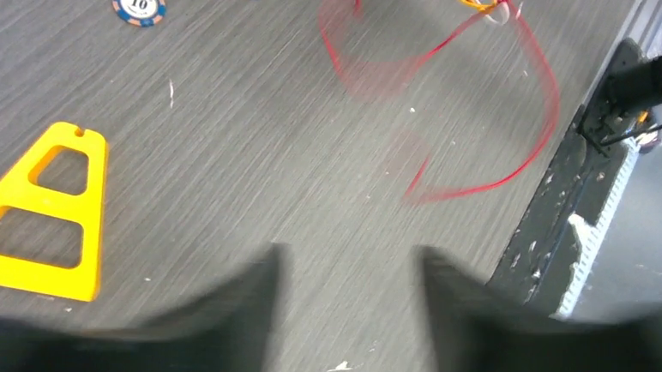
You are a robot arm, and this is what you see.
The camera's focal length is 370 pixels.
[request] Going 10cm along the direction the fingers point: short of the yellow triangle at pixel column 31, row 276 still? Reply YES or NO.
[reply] NO
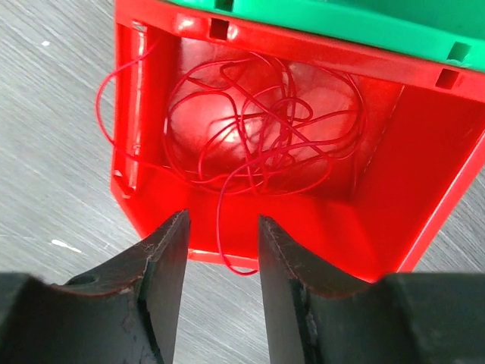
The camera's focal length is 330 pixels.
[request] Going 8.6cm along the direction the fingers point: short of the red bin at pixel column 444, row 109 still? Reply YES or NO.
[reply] NO
